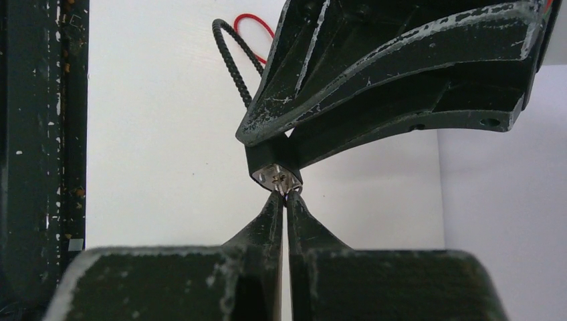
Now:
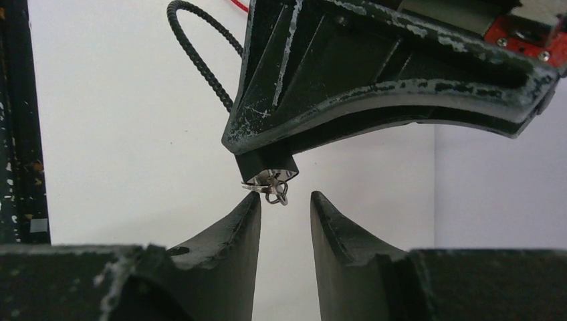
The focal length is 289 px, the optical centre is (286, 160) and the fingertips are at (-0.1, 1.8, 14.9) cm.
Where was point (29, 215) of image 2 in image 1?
[69, 235]
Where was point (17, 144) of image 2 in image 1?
[66, 173]
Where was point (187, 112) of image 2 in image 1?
[208, 146]
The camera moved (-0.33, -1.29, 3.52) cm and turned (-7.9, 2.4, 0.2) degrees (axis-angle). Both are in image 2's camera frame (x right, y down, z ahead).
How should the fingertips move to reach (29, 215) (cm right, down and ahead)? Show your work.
Match in image 1: (69, 235)
Lens distortion: small
Without the rotation = (69, 235) rotated by (7.9, -2.4, -0.2) degrees = (56, 196)
Shift in x = 56 − 29 = 27 px
Pixels from centre = 56 − 286 = -230 px
Depth = (focal length × move right − pixels from centre × move ahead) ÷ shift = (289 × (-0.33) − (-230) × 3.52) ÷ 27 = (-95.37 − (-809.6)) ÷ 27 = 714.23 ÷ 27 = 26.5 cm
Right of the camera ≈ -23.9 cm
Down from the camera ≈ 5.1 cm
Offset = (right, down, depth) − fingertips = (-23.9, 5.1, 26.5) − (-0.1, 1.8, 14.9) = (-23.8, 3.3, 11.6) cm
Would closing now pinch that exact spot? no
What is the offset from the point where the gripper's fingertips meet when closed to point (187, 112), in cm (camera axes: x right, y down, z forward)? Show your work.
Match in image 1: (208, 146)
Lens distortion: small
Without the rotation = (208, 146) rotated by (7.9, -2.4, -0.2) degrees = (193, 105)
Shift in y = 105 − 112 = -7 px, too small to triangulate
Depth by eye ≈ 34.2 cm
Right of the camera = (x − centre x) × depth ÷ focal length = (187 − 286) × 34.2 ÷ 289 = -11.7 cm
Down from the camera = (y − centre y) × depth ÷ focal length = (112 − 160) × 34.2 ÷ 289 = -5.7 cm
Offset = (right, down, depth) − fingertips = (-11.7, -5.7, 34.2) − (-0.1, 1.8, 14.9) = (-11.6, -7.5, 19.3) cm
Would closing now pinch that exact spot? no
